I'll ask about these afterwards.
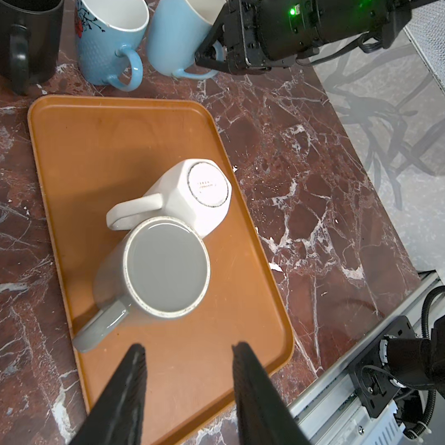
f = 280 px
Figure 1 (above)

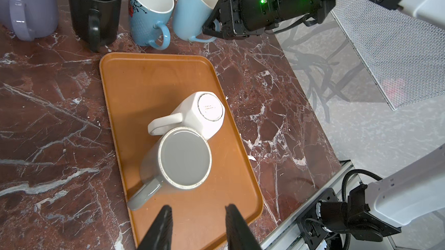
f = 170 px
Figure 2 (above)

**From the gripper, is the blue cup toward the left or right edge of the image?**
left

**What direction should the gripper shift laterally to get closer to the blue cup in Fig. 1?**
left

